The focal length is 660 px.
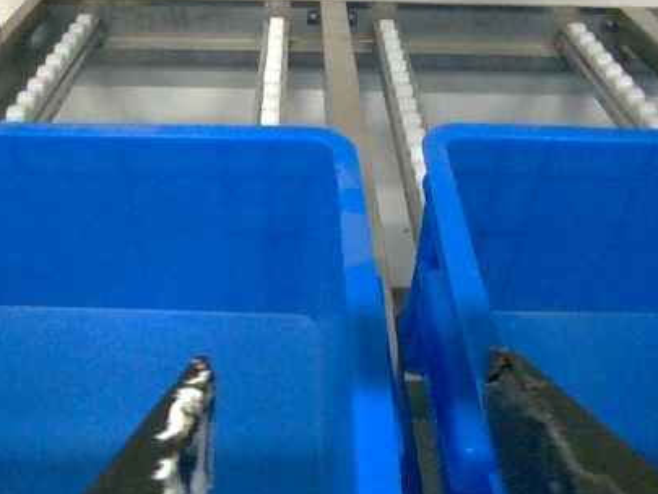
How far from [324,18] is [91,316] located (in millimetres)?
598

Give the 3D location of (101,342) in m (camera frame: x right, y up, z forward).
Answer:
(-0.163, -0.068, 0.462)

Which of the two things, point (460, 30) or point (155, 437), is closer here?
point (155, 437)

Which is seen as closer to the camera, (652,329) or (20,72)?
(652,329)

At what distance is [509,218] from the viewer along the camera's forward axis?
0.438 meters

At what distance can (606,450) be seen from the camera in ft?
0.256

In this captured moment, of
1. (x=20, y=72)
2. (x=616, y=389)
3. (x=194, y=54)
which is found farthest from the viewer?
(x=194, y=54)

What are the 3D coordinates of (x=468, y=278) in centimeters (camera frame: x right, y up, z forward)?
(6.5, -1.5, 31.2)

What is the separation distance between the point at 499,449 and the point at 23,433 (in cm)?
38.9

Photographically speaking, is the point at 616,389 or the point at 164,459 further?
the point at 616,389

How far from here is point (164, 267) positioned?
45.6cm

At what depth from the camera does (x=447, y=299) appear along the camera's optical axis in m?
0.316

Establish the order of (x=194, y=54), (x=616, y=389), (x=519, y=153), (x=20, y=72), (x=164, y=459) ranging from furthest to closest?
(x=194, y=54) > (x=20, y=72) > (x=616, y=389) > (x=519, y=153) > (x=164, y=459)

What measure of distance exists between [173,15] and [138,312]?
63.1 cm

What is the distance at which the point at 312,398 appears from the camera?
0.439 metres

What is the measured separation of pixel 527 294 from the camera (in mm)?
489

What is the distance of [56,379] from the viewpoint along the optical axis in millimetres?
440

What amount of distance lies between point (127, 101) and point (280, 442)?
0.747 m

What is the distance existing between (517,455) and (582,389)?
0.400 m

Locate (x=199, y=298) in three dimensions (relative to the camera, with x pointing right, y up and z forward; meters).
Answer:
(-0.095, -0.038, 0.477)

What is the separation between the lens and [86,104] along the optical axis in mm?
1016

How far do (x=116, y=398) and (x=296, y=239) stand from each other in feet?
0.525

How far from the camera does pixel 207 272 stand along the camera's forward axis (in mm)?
461
